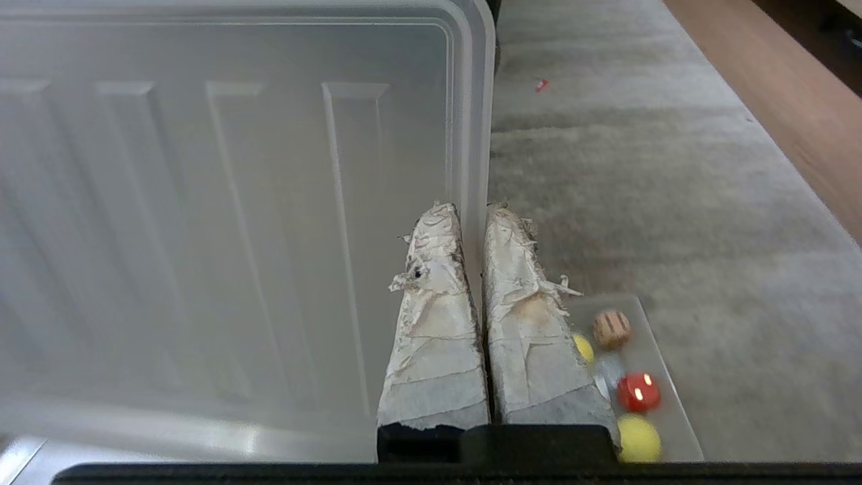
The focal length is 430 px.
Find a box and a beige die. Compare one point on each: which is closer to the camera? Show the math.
Box: at (674, 410), depth ≈ 63.0 cm
Beige die: at (611, 328), depth ≈ 71.6 cm
Compare the depths: 63.0 < 71.6
Closer: box
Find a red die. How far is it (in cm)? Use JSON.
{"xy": [638, 392], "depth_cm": 65.5}
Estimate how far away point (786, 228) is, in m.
0.901
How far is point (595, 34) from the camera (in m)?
1.411
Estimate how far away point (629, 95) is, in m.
1.199
